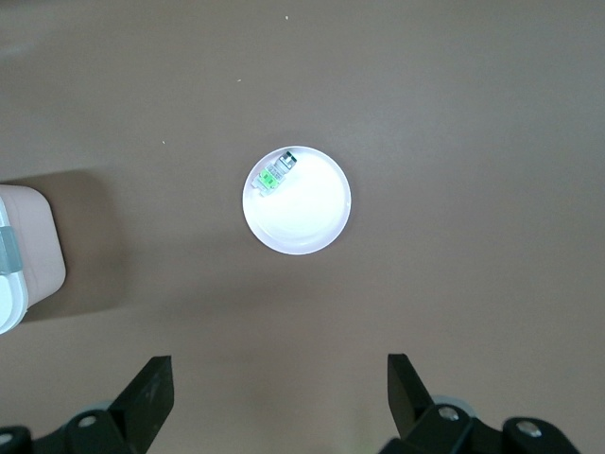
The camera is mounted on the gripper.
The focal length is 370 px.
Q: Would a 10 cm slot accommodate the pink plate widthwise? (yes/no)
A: no
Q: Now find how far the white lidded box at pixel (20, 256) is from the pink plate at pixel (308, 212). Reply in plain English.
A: I'd say 43.5 cm.
